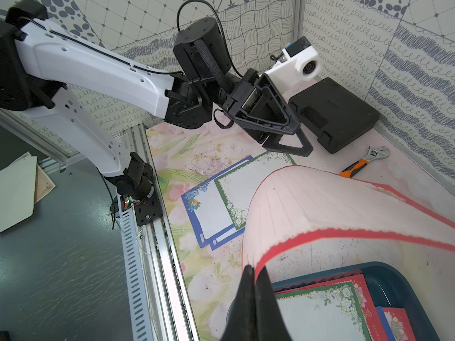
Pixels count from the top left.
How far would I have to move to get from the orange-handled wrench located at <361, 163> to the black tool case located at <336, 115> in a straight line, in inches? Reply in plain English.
Approximately 6.1 inches.
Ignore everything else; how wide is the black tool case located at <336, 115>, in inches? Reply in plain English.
The black tool case located at <336, 115>: about 9.1 inches.
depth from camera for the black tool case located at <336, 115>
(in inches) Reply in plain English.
About 23.4 inches.
